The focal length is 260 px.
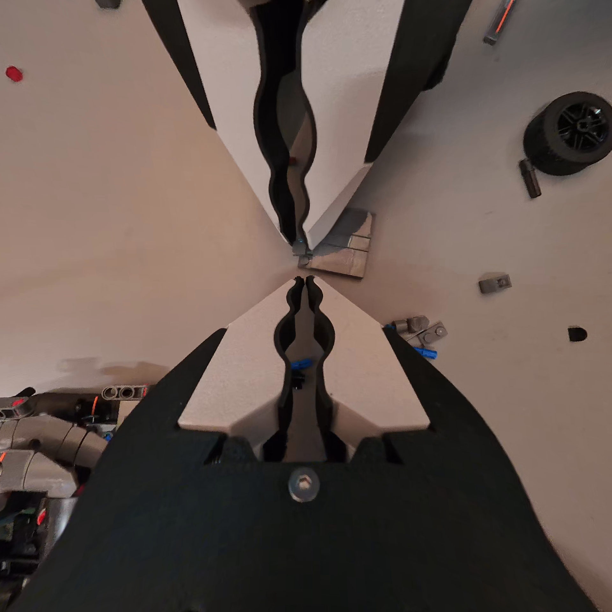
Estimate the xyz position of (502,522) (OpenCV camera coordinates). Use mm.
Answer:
(36, 40, 47)

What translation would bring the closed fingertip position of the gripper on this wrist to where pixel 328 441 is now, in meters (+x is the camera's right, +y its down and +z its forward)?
(0.013, 0.096, 0.001)

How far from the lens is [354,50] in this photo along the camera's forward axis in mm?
68

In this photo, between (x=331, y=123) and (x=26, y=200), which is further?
(x=26, y=200)

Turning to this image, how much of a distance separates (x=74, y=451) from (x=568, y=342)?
26.7 centimetres

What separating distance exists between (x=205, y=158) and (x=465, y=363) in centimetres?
20.4

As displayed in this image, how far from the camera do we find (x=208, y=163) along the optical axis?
16.3cm

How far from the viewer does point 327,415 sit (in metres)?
0.07

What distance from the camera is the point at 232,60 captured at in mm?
80

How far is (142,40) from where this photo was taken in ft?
0.55

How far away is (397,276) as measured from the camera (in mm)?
157

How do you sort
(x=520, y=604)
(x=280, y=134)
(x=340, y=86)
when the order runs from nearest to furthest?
(x=520, y=604) → (x=340, y=86) → (x=280, y=134)

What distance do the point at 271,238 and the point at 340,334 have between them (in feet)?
0.30

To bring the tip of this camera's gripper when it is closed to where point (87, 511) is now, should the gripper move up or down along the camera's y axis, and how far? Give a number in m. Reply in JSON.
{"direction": "down", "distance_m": 0.055}

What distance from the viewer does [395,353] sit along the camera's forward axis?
84 millimetres

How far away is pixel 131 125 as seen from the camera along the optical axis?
16.5 cm

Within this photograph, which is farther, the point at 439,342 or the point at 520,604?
the point at 439,342

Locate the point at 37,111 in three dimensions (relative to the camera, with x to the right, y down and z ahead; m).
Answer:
(-0.174, -0.126, 0.167)

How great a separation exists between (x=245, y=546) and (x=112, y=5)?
0.950 ft

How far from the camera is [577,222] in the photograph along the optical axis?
0.16m

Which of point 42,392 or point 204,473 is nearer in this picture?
point 204,473

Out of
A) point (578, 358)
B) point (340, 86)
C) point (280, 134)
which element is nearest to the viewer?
point (340, 86)

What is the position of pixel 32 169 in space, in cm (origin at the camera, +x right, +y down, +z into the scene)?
(-17.5, -8.8, 16.5)

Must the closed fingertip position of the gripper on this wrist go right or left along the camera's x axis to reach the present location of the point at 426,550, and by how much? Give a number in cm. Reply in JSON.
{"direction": "right", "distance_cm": 1.9}

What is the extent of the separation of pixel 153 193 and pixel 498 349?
0.23 metres

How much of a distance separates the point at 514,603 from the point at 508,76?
0.806 feet

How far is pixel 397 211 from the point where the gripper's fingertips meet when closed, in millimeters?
72
